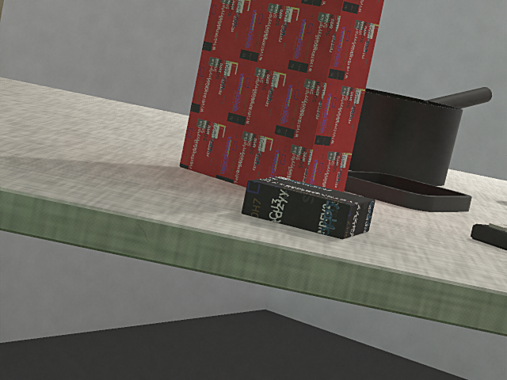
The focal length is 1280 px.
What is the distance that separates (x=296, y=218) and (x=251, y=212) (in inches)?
1.45

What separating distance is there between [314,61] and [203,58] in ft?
0.434

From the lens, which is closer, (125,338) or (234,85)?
(234,85)

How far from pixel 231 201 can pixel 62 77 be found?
2.894m

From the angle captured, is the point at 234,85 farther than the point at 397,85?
No

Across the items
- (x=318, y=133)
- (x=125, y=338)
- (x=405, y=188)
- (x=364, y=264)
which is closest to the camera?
(x=364, y=264)

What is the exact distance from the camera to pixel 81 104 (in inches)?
65.98

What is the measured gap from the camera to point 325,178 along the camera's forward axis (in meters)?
1.136

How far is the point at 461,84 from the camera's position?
4677mm

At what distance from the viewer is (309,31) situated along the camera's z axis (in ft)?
3.671

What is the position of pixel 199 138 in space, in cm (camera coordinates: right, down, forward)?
(-5.1, -4.9, 120.0)

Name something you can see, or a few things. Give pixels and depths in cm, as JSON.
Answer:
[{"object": "tray", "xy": [404, 197], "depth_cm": 125.4}]

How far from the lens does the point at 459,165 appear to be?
468.0 centimetres

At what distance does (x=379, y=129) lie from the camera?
4.940 feet

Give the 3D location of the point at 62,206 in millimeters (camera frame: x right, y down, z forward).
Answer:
(-133, 11, 888)

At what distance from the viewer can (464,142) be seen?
183.78 inches

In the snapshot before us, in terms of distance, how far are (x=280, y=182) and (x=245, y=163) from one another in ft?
0.486

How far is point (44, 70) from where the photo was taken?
12.474ft
